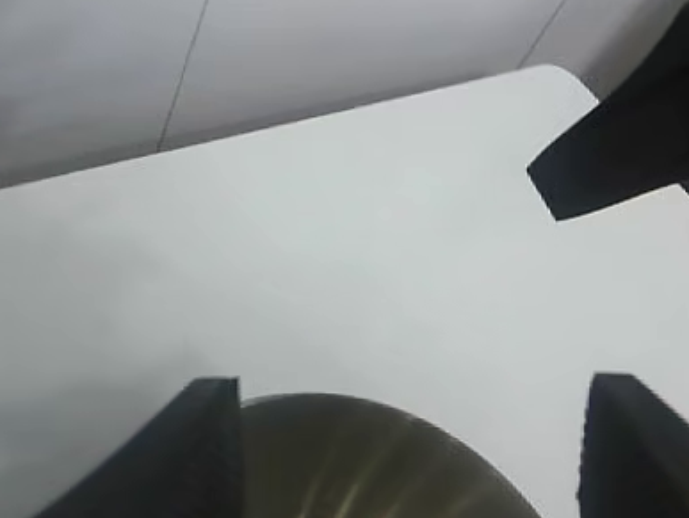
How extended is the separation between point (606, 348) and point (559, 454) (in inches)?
4.20

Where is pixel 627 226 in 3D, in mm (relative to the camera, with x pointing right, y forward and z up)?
(225, 717, 25)

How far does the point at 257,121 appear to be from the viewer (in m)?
0.73

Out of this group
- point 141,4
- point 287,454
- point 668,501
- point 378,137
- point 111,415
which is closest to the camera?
point 668,501

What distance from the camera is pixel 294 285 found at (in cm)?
54.4

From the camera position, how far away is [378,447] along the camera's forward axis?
379 mm

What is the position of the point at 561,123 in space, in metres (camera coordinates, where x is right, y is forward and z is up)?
(0.186, 0.773, 0.116)

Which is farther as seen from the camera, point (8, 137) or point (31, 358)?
point (8, 137)

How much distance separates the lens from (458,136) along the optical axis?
0.70 metres

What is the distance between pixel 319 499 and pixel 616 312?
0.34 metres

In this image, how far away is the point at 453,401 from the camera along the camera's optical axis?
0.54 metres

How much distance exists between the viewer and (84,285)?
1.607 feet

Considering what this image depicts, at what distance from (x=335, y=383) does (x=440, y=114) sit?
278 mm

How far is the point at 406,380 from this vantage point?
1.750 ft

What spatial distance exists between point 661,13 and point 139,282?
2.458 ft

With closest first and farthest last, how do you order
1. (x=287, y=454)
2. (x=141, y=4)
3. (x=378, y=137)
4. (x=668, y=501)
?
(x=668, y=501) < (x=287, y=454) < (x=141, y=4) < (x=378, y=137)

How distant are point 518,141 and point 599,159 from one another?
0.45m

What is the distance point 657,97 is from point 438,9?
1.640ft

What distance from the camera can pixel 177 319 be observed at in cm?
49.8

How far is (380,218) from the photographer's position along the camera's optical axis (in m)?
0.61

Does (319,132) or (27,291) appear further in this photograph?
(319,132)

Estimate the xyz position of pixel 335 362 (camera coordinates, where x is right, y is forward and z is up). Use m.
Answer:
(-0.005, 0.520, -0.058)

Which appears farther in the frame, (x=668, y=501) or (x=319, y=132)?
(x=319, y=132)
